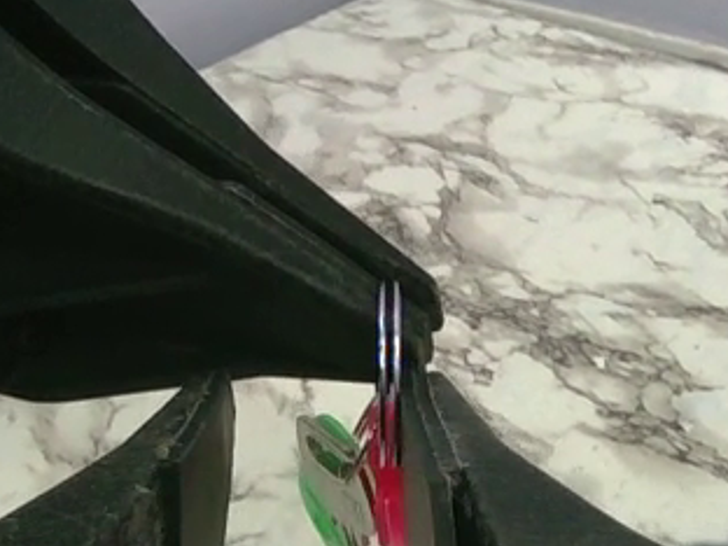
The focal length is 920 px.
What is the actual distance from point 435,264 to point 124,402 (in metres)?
0.190

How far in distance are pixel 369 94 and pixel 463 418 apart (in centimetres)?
61.3

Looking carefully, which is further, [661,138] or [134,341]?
[661,138]

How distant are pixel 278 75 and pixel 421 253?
27.8cm

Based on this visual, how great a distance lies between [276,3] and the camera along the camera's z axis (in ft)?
2.829

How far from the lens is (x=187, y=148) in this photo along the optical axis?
14.3cm

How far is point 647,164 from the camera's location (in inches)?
23.29

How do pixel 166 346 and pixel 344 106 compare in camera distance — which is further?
pixel 344 106

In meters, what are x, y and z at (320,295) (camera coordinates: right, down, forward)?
(-0.007, 0.003, 0.144)

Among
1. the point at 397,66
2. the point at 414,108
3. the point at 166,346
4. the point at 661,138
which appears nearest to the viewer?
the point at 166,346

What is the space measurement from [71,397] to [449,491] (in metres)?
0.095

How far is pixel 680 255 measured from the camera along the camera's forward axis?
1.698 feet

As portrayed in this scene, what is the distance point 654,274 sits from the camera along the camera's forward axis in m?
0.507

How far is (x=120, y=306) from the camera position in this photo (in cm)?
16.3

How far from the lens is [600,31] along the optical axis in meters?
0.754

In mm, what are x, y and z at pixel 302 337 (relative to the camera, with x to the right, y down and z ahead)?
(-10, 11, 153)

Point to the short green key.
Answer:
(332, 481)

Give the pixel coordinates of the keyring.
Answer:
(390, 332)

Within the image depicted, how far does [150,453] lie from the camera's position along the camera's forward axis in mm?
105
